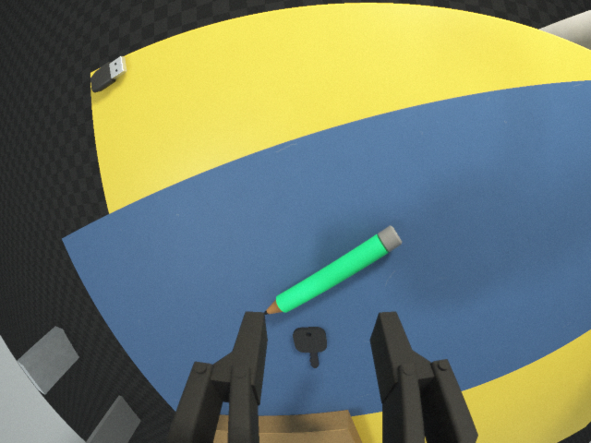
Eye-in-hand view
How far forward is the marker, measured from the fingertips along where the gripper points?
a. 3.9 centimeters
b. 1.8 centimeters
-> a
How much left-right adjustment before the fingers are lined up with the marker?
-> 1.1 centimeters right
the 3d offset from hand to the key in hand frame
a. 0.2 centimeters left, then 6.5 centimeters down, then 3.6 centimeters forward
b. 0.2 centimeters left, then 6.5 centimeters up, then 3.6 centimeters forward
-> a
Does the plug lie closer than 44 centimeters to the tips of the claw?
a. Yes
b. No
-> a
